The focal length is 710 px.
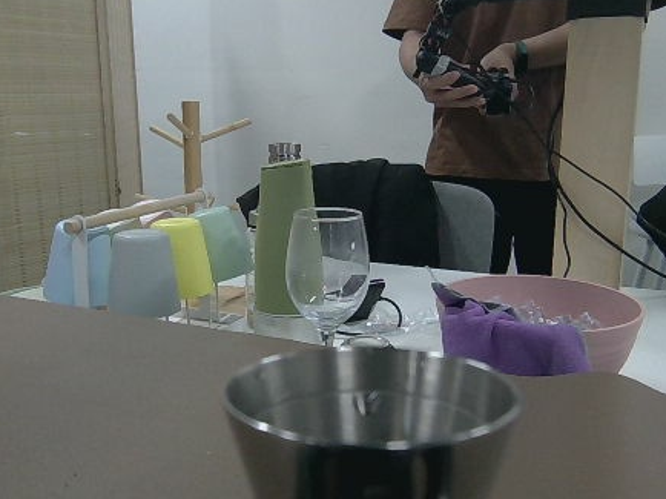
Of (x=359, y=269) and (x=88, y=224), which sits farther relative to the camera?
(x=88, y=224)

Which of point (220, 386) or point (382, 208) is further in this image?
point (382, 208)

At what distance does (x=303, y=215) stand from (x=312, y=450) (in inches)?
17.55

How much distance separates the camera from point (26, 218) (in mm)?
1773

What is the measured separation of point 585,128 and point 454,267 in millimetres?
420

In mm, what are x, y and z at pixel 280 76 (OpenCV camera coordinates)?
(-196, -641, 2642)

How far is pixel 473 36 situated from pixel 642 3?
58.9 cm

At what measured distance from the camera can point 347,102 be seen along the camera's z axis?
101.89 inches

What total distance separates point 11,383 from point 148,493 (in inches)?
7.54

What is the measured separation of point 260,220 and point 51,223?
4.343 ft

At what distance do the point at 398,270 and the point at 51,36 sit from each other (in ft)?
3.732

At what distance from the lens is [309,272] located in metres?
0.621

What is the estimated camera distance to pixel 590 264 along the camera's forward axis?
3.440ft

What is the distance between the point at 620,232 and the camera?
102.7 centimetres

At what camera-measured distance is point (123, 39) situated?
210.0 centimetres

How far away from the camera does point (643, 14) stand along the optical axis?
3.200 ft

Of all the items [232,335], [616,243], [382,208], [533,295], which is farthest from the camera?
[382,208]

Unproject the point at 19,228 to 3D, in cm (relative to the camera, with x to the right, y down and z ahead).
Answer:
(-78.1, -5.4, 175.1)

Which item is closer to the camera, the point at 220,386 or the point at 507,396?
the point at 507,396

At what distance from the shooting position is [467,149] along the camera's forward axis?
1.574 meters

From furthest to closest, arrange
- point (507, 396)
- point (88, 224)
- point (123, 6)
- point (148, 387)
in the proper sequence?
point (123, 6)
point (88, 224)
point (148, 387)
point (507, 396)

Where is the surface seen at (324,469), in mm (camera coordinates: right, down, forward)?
(-2, 60, 195)

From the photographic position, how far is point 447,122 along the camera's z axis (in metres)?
1.580
